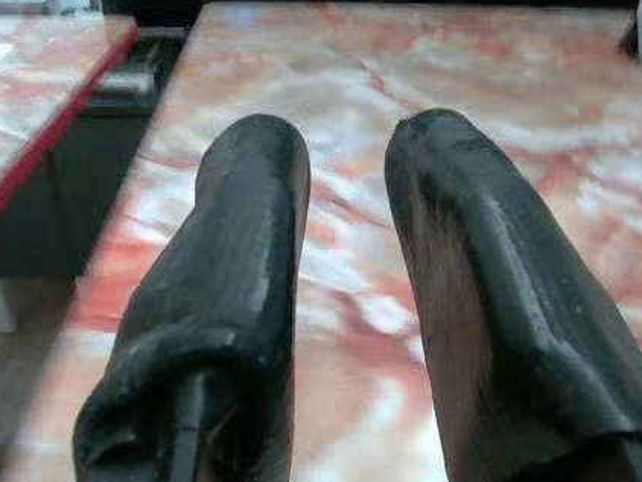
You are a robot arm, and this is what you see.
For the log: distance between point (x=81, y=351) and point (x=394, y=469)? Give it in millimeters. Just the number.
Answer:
137
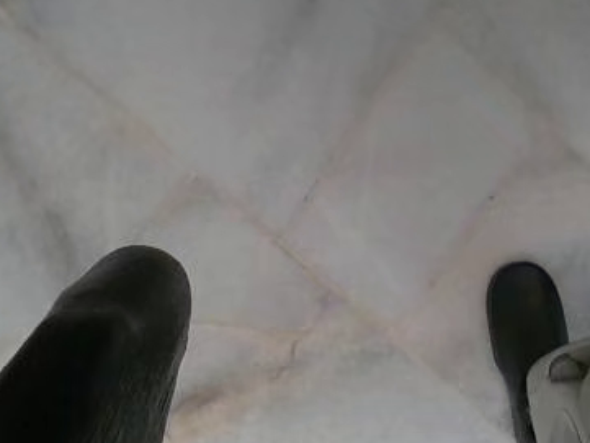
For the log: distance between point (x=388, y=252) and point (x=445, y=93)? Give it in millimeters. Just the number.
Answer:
152
